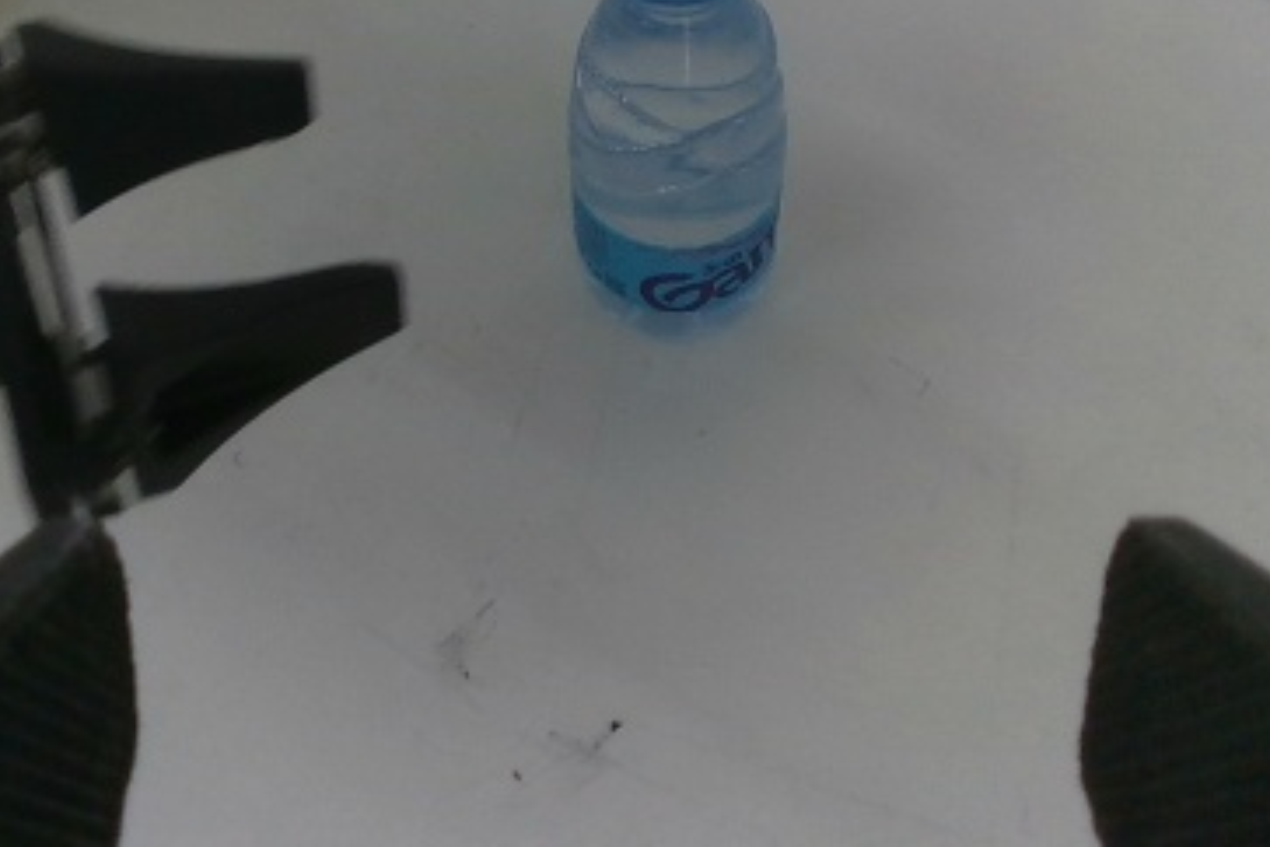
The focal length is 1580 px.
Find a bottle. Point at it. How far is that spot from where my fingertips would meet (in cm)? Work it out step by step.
Where the fingertips would meet: at (599, 652), depth ≈ 11.9 cm
Bottle: at (676, 78), depth ≈ 42.0 cm
Forward = object depth − fingertip depth = 42.0 − 11.9 = 30.1 cm
Right of the fingertips ≈ 3.9 cm
Down from the fingertips ≈ -7.1 cm
Straight-line distance = √(forward² + right² + down²) = √(30.1² + 3.9² + (-7.1)²) = 31.2 cm
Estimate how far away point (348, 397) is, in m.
0.511
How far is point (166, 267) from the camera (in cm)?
54.4
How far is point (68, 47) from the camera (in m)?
0.401
